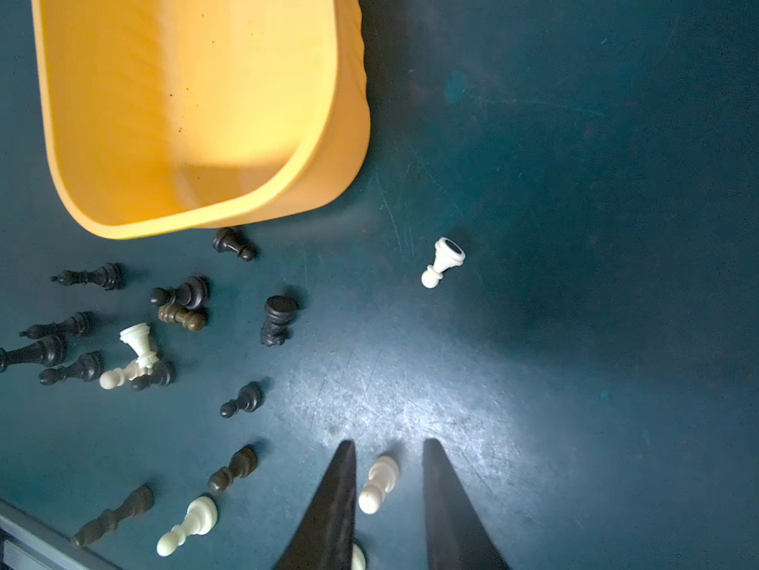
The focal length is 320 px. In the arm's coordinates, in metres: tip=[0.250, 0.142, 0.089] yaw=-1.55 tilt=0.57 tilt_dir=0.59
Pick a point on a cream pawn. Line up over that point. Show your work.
Cream pawn: at (378, 484)
Where the gripper would land: (428, 383)
Error right in the image: about -0.023 m
Error up in the image: about -0.048 m
Image right, in the arm's axes = (cos(yaw), sin(yaw)) = (cos(-1.55), sin(-1.55)) = (0.021, -1.000)
Image up, in the arm's axes = (-sin(yaw), cos(yaw)) = (1.000, 0.021)
Move = error right * image right + error up * image up = -0.023 * (0.021, -1.000) + (-0.048) * (1.000, 0.021) = (-0.048, 0.022) m
Target = tip + move = (0.250, 0.142) + (-0.048, 0.022) = (0.202, 0.164) m
Distance to move = sqrt((-0.048)^2 + 0.022^2) = 0.053 m
Already lined up (within 0.02 m)? 0.053 >= 0.02, so no
